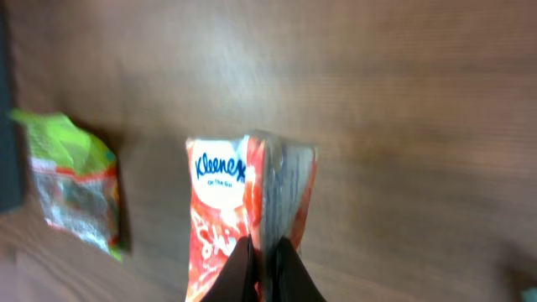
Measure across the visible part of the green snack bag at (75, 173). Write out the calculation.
True size ≈ 14.8 cm
Endpoints: (56, 114), (99, 247)
Apparent size = √((99 - 56)² + (247 - 114)²) = 140 px
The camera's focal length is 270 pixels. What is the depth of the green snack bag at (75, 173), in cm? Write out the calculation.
Depth = focal length · true size / apparent size = 270 · 14.8 / 140 = 28.5 cm
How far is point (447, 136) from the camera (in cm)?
15.1
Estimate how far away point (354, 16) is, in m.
0.165
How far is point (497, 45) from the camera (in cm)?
13.6
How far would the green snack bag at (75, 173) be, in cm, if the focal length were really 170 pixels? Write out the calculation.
Depth = focal length · true size / apparent size = 170 · 14.8 / 140 = 18.0 cm
